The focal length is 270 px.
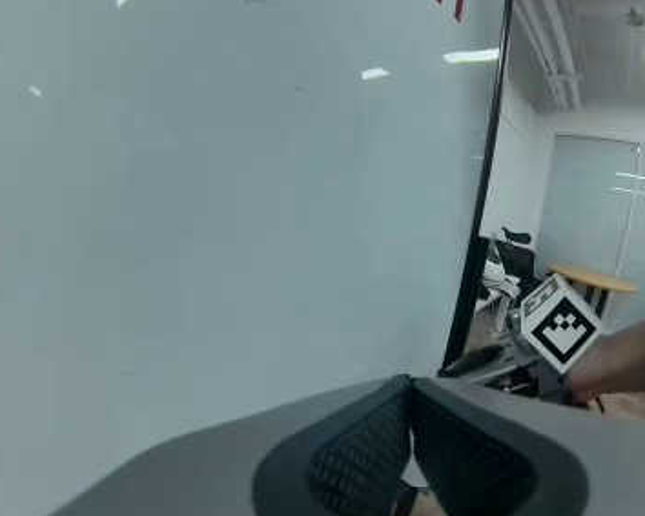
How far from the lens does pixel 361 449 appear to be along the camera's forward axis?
75mm

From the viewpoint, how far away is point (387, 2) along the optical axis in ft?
0.469

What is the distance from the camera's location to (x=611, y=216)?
199.7cm

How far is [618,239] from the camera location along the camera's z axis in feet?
6.409

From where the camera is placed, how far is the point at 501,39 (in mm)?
237

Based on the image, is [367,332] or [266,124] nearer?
[266,124]

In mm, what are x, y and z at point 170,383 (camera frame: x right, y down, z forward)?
(-83, 65, 139)

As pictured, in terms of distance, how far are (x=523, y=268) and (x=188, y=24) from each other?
9.917ft

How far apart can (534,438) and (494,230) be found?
9.553 ft

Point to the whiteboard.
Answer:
(143, 143)

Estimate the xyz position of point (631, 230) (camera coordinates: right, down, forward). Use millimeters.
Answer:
(3372, -271, 1821)

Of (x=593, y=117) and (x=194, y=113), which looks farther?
(x=593, y=117)

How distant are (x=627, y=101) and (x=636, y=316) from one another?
262.3 centimetres

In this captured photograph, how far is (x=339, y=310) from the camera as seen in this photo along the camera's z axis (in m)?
0.201

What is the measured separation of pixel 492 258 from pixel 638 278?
254.9 centimetres

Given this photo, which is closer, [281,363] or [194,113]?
[194,113]

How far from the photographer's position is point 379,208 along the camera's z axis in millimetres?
197

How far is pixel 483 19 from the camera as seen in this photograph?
208 millimetres
